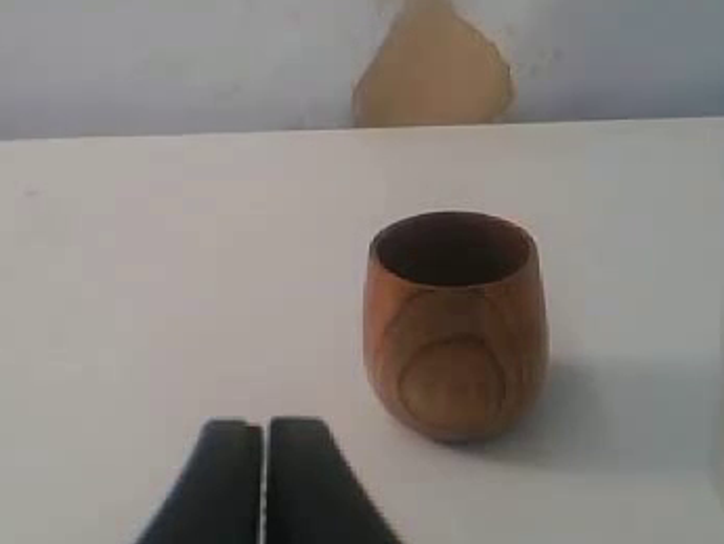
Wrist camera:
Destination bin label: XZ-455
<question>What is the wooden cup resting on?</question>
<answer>The wooden cup is resting on a plain white surface.</answer>
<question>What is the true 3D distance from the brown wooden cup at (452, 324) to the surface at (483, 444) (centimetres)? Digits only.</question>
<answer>6.6</answer>
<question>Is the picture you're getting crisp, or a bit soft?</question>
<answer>The picture is a bit soft, with little fine detail.</answer>
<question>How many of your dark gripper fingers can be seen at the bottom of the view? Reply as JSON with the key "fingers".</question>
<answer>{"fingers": 2}</answer>
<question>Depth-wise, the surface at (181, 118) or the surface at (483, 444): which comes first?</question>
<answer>surface at (483, 444)</answer>
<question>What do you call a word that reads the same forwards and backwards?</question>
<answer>A palindrome</answer>
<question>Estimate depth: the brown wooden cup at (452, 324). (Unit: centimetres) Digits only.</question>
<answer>39.7</answer>
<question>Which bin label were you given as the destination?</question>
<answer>XZ-455</answer>
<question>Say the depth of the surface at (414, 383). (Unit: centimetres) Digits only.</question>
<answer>41.3</answer>
